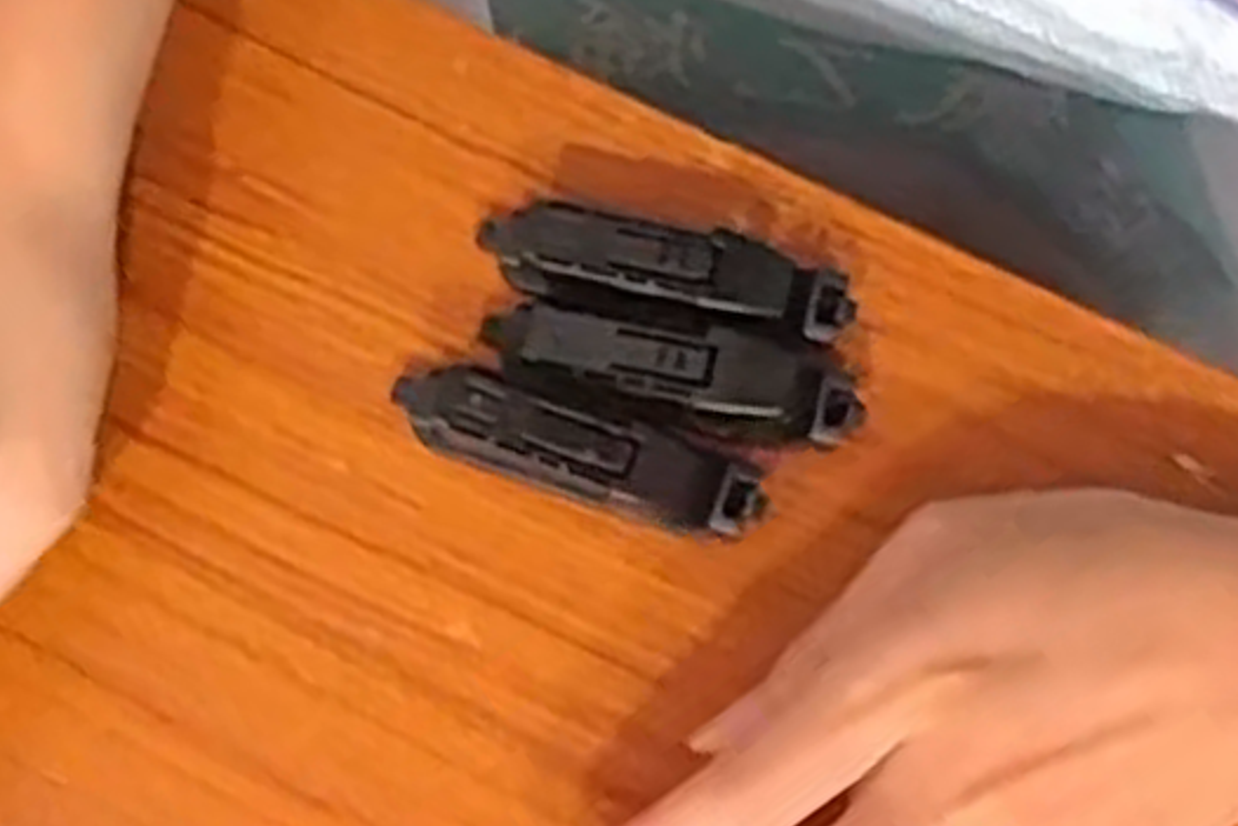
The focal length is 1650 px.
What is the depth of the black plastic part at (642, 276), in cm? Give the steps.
Edge pixels: (480, 239), (856, 304)
Actual size ≈ 7.6 cm
Apparent size = √((856 − 480)² + (304 − 239)²) = 382 px
Depth = focal length × actual size / apparent size = 1650 × 7.6 / 382 = 32.8 cm
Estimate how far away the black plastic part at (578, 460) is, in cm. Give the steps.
Edge pixels: (393, 386), (766, 512)
Actual size ≈ 7.7 cm
Apparent size = √((766 − 393)² + (512 − 386)²) = 394 px
Depth = focal length × actual size / apparent size = 1650 × 7.7 / 394 = 32.2 cm
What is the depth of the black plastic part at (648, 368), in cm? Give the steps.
Edge pixels: (484, 320), (862, 417)
Actual size ≈ 7.6 cm
Apparent size = √((862 − 484)² + (417 − 320)²) = 390 px
Depth = focal length × actual size / apparent size = 1650 × 7.6 / 390 = 32.2 cm
